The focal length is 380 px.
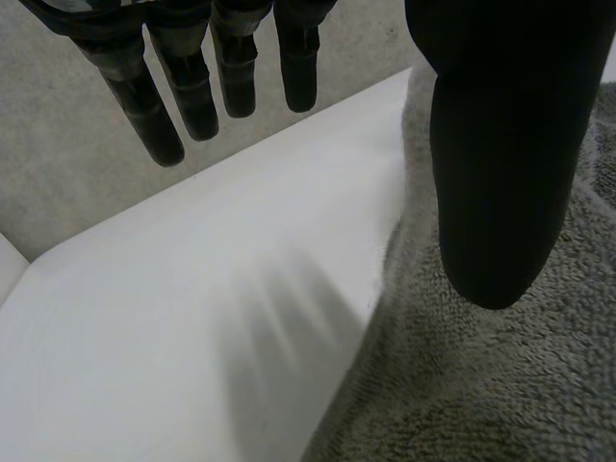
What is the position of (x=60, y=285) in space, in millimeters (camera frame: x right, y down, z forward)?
(-319, 66, 481)

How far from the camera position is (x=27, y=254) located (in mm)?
647

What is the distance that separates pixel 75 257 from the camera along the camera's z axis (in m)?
0.553

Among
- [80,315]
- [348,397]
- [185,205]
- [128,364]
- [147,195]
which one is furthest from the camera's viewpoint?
[147,195]

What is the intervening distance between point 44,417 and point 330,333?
22.0cm

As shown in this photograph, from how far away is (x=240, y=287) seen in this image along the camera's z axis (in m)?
0.313

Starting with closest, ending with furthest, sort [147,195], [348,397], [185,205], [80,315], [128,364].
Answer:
[348,397], [128,364], [80,315], [185,205], [147,195]

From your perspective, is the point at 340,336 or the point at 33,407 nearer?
the point at 340,336

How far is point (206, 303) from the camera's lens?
1.025 ft

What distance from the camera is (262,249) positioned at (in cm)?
35.3

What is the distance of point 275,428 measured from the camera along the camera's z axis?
194mm

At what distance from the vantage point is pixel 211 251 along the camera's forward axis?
1.277 feet

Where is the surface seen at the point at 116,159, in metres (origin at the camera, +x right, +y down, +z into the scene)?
(-0.329, -0.129, 0.644)

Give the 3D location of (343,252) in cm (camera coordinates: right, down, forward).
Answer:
(2.7, 1.5, 29.9)

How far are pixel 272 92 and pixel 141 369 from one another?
55.1 cm

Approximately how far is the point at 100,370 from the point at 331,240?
0.209m

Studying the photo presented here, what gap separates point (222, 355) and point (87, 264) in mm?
351

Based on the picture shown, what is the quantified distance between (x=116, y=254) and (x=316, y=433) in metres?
0.407

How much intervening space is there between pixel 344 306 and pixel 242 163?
43.7cm

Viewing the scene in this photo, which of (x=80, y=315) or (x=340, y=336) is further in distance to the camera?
(x=80, y=315)

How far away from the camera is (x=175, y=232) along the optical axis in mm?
475

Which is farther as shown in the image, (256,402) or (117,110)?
(117,110)

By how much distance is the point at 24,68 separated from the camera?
0.556 metres
